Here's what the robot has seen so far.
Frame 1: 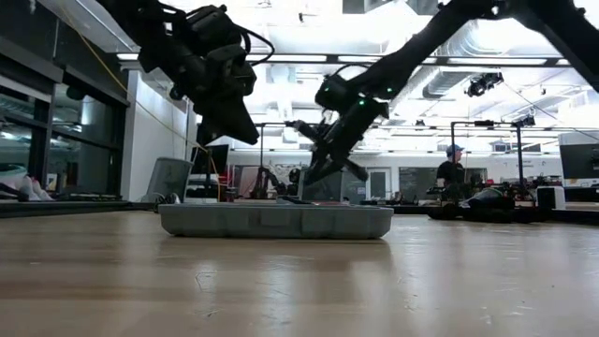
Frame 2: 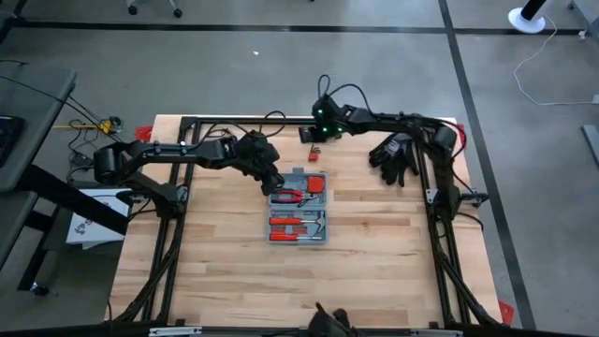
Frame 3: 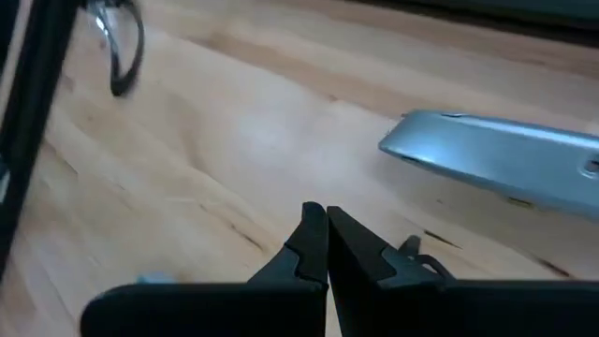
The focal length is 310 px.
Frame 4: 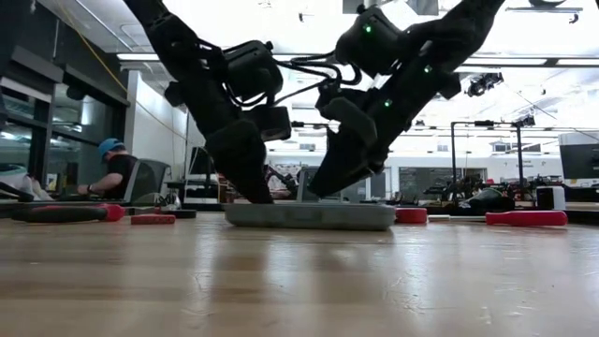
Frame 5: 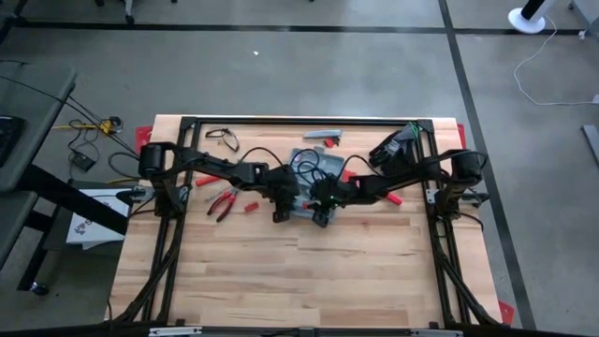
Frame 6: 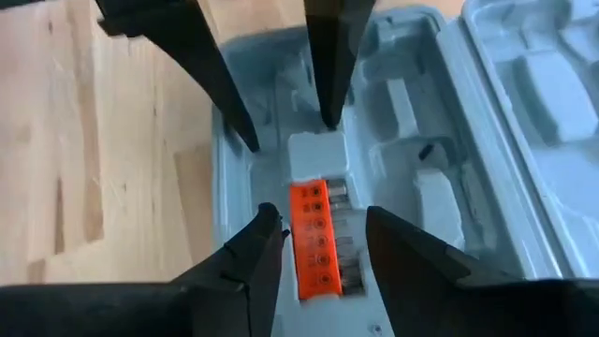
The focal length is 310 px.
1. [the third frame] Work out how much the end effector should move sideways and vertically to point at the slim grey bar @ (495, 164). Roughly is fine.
right: 0.07 m / up: 0.02 m
